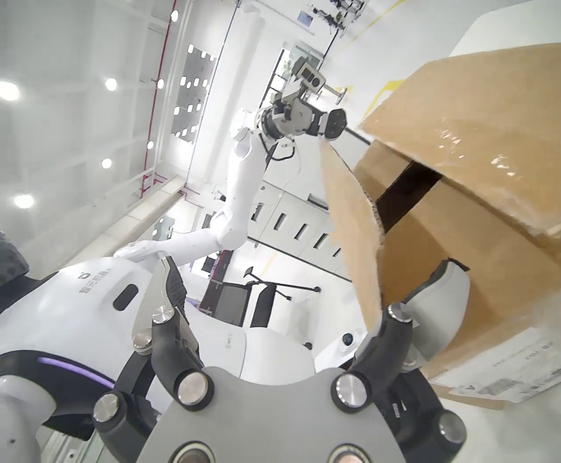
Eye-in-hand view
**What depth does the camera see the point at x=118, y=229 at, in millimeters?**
about 4594 millimeters

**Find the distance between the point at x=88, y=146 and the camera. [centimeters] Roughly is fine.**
about 367 centimeters

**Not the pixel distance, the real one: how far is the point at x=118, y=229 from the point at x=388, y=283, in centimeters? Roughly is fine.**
about 563 centimeters

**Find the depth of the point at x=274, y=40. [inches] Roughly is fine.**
about 163 inches

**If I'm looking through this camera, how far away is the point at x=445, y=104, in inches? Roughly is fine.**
about 7 inches

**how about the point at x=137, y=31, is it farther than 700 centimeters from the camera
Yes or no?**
no

